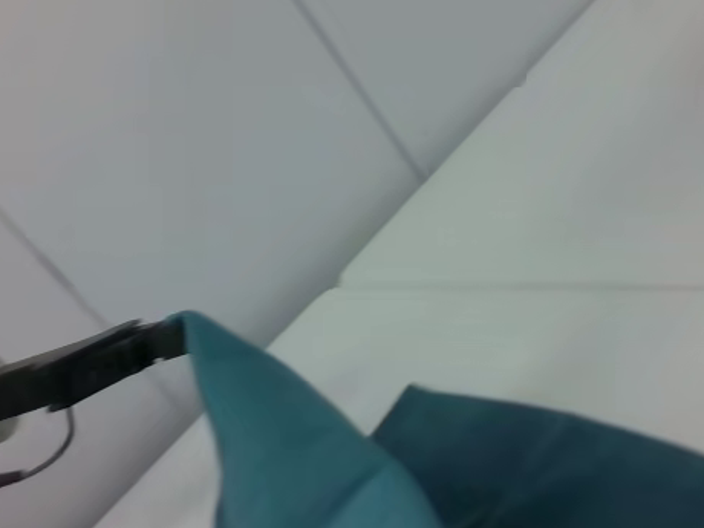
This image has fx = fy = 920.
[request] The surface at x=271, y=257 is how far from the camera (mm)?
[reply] 1008 mm
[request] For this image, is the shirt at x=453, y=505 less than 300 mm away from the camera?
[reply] no
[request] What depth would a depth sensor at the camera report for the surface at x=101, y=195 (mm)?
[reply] 915 mm
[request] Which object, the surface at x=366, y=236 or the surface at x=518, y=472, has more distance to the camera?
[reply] the surface at x=366, y=236
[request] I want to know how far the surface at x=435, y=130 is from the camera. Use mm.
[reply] 1096 mm
